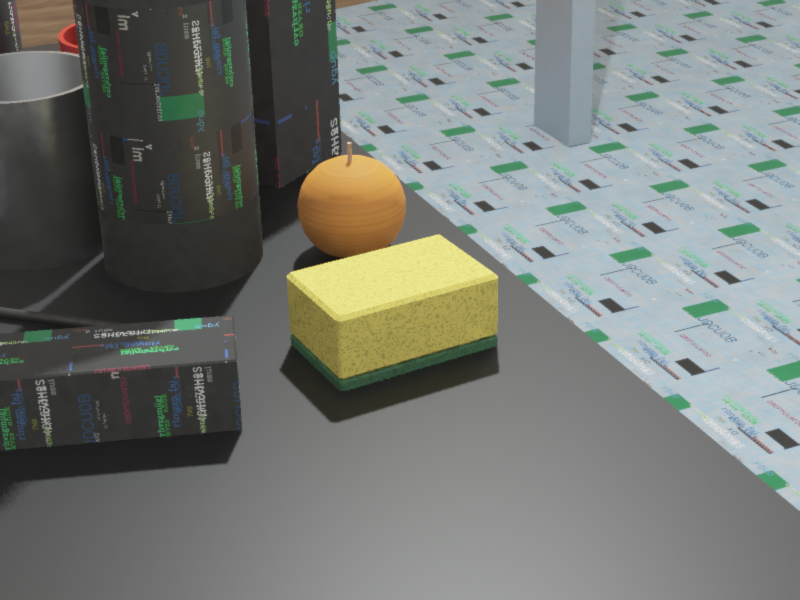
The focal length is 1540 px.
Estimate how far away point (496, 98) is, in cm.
355.8
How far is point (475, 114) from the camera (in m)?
3.467
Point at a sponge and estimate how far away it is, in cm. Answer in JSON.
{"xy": [392, 311], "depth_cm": 72.1}
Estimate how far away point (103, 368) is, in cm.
67.7
